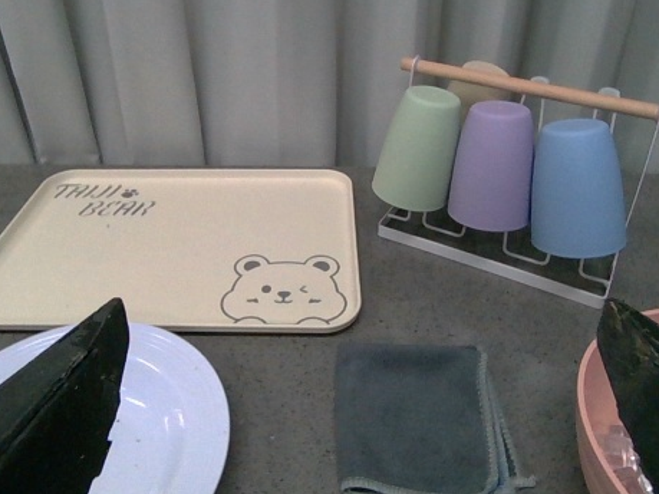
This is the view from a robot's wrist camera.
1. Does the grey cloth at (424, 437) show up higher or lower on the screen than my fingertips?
lower
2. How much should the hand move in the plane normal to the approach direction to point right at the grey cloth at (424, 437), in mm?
right by 75 millimeters, down by 284 millimeters
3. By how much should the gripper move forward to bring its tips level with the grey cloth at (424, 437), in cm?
about 18.2 centimeters
